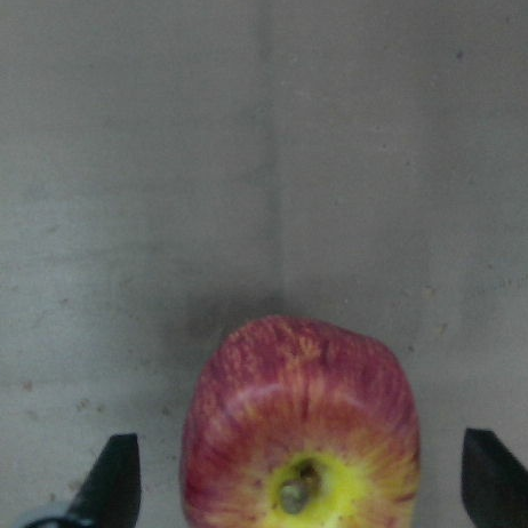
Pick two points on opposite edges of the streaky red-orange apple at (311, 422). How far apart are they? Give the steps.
Actual size ≈ 5.6 cm
Endpoints: (186, 422), (418, 422)
Apparent size = 418 − 186 = 232 px
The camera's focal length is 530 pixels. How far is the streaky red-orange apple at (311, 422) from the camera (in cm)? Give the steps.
Depth = focal length × actual size ÷ apparent size = 530 × 5.6 ÷ 232 = 12.8 cm
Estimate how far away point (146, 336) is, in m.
0.176
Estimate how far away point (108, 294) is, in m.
0.173
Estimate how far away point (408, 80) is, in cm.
16.7
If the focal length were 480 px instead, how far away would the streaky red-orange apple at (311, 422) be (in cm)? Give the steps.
Depth = focal length × actual size ÷ apparent size = 480 × 5.6 ÷ 232 = 11.6 cm
